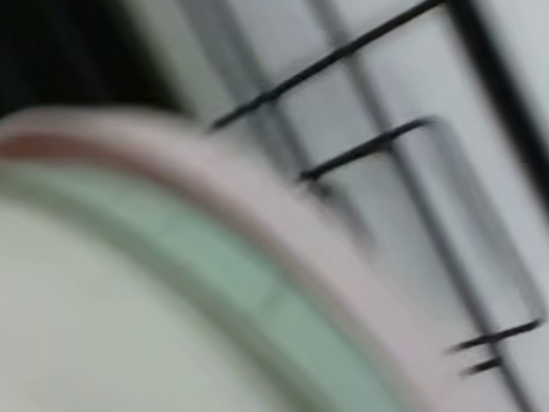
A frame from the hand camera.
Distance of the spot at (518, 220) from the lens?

About 43.7 centimeters from the camera.

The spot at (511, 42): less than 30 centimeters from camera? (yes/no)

No

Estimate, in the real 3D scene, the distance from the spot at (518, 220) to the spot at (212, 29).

Best guess: 16.4 centimeters.

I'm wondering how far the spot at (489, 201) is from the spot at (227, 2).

Looks like 14.9 centimeters.

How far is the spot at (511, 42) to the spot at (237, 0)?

Close to 13.6 centimeters.

